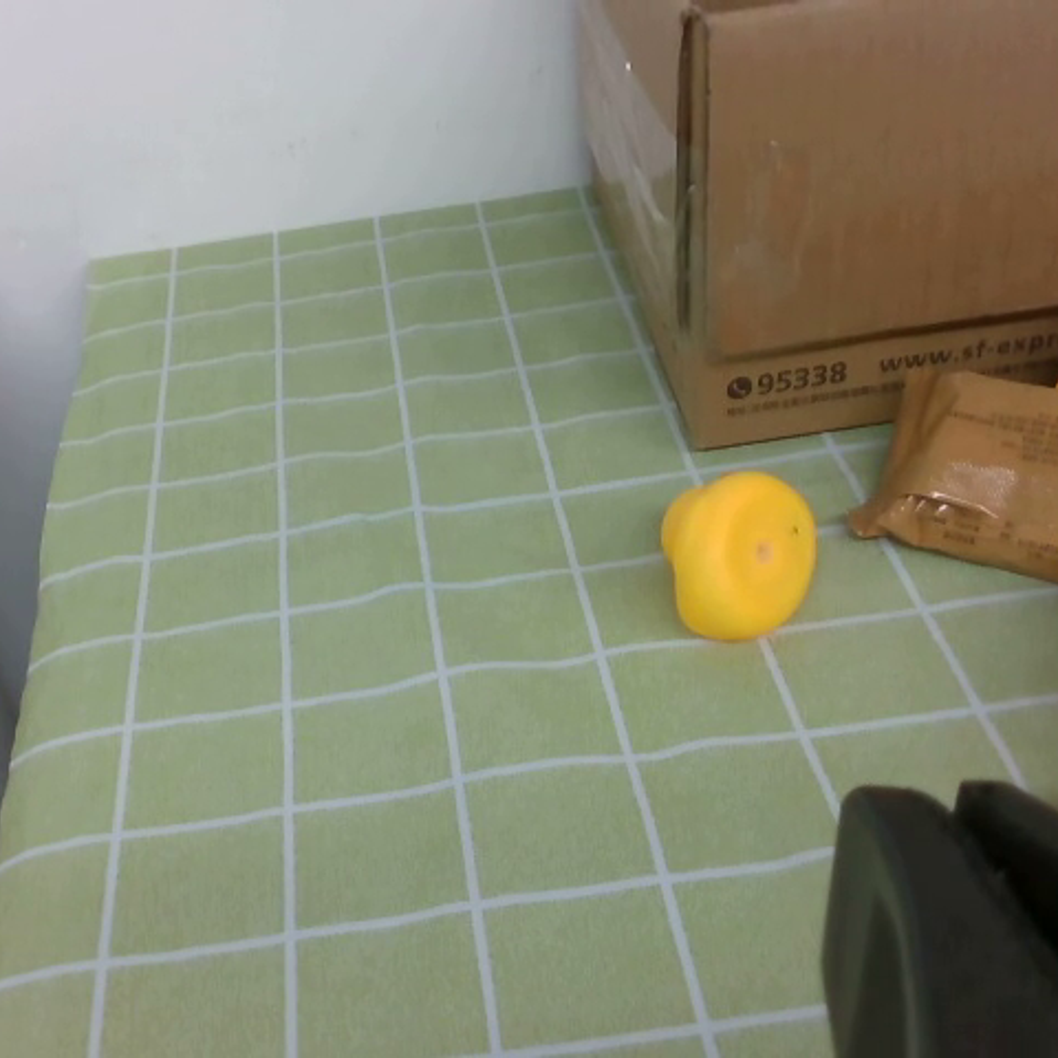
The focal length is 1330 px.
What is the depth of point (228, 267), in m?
0.601
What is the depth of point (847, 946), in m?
0.106
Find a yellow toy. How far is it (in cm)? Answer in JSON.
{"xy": [741, 554], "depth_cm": 36.8}
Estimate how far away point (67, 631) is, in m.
0.416
